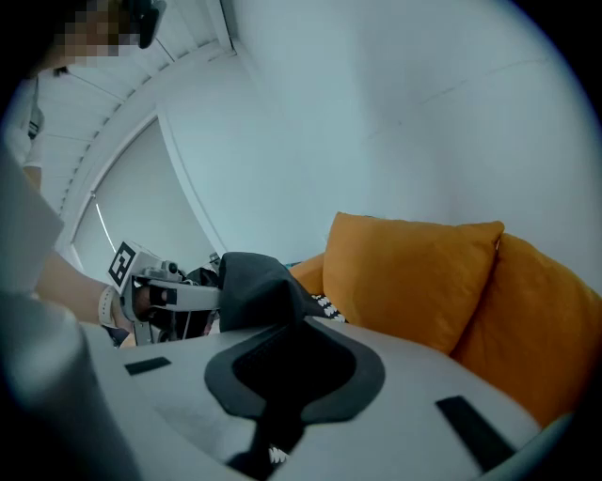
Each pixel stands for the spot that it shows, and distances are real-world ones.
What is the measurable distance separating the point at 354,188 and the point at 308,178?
58.8 centimetres

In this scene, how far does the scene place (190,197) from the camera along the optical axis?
1031 mm

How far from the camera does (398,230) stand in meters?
0.253

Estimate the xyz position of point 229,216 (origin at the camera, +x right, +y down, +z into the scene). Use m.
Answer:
(-0.618, -0.222, 1.143)

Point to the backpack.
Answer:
[254,286]

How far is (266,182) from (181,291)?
1129 mm

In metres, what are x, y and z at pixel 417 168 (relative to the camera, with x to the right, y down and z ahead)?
(0.270, -0.172, 0.253)

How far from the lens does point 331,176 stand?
0.721 metres

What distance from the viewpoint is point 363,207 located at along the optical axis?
57.2 cm

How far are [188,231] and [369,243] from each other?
64.60 inches

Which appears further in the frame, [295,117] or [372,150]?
[295,117]

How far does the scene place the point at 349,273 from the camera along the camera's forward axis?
38.6 cm

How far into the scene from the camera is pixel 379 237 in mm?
299

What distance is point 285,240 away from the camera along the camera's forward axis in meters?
1.276

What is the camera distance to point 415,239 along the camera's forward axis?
0.207 meters

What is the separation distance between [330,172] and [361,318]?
27.15 inches

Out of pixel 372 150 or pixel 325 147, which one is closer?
pixel 372 150

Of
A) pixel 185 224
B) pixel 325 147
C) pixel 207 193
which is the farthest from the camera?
pixel 185 224
